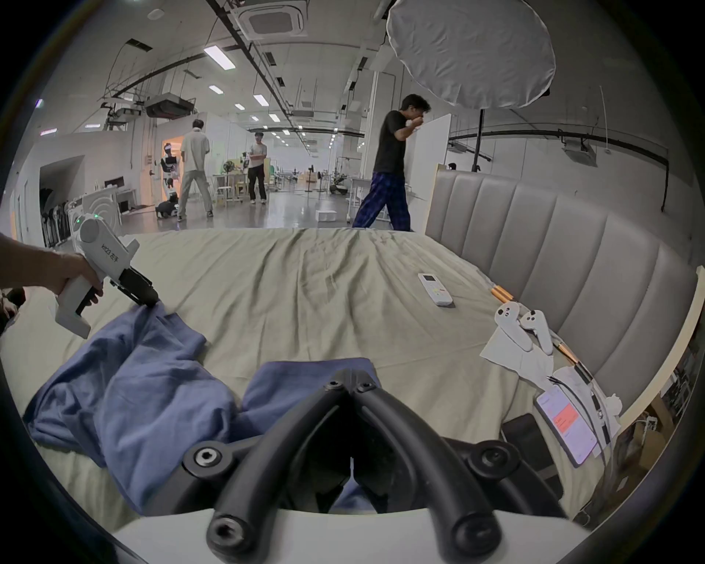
(1) From the camera's point of view, is the spot at <200, 256> more than 220 millimetres away?
Solution: Yes.
(2) From the camera's point of view, is the spot at <380, 280> more than 1000 millimetres away?
Solution: No.
(3) From the camera's point of view, is the spot at <231, 325> more than 200 millimetres away?
Solution: Yes.
(4) From the camera's point of view, is the spot at <234, 247> more than 1000 millimetres away?
Solution: No.
(5) From the camera's point of view, is the spot at <461, 424> more than 500 millimetres away?
Solution: No.
